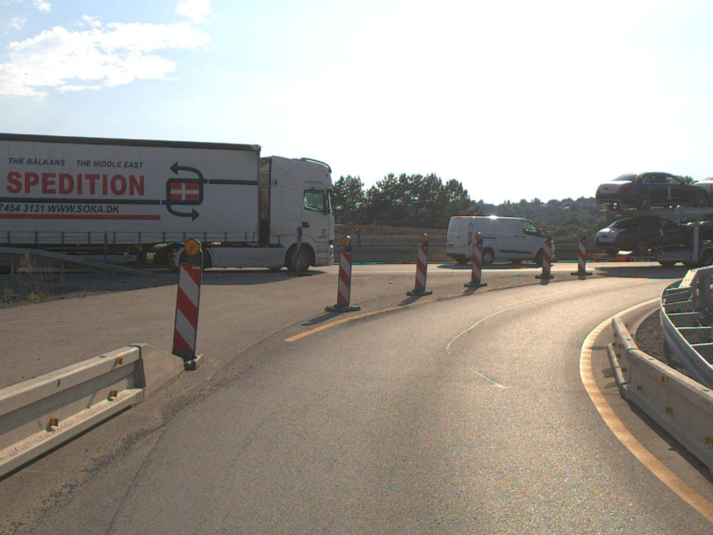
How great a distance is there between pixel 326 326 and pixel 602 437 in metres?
8.45

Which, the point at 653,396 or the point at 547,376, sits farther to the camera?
the point at 547,376

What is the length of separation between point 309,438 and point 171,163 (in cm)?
2268

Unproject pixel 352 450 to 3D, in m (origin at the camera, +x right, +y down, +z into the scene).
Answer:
(-0.03, 1.33, 7.03)

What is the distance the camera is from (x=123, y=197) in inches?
1118

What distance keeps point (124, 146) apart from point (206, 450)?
902 inches

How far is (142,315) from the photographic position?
16697 mm

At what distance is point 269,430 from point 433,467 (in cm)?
162

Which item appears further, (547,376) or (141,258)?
(141,258)

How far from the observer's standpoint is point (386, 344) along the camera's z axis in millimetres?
13959

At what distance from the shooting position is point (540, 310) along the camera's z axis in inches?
801

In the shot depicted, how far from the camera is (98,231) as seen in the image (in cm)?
2801

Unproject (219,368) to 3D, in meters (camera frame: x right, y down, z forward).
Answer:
(-1.65, 1.16, 11.00)

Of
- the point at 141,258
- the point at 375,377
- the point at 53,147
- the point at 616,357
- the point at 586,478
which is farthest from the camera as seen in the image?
the point at 141,258

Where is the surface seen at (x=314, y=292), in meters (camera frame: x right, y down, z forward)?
(-1.06, 0.60, 23.24)

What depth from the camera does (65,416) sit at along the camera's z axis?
6853 millimetres

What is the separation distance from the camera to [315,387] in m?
10.0

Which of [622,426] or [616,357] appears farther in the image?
[616,357]

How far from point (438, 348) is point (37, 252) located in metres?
14.5

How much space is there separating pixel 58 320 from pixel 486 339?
23.4ft

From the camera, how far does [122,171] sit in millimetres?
28364

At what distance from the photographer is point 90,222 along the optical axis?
91.9 feet

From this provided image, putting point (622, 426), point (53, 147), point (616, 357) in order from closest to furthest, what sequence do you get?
1. point (622, 426)
2. point (616, 357)
3. point (53, 147)
